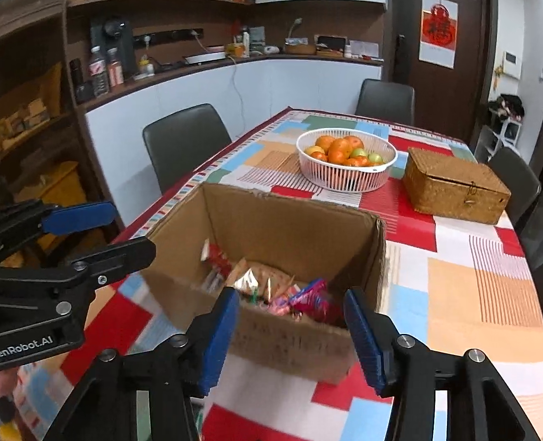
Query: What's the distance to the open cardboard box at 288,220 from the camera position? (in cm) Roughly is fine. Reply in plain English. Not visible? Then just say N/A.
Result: Estimated at 31 cm.
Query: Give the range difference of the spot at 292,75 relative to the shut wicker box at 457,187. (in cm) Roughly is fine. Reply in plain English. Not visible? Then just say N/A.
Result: 137 cm.
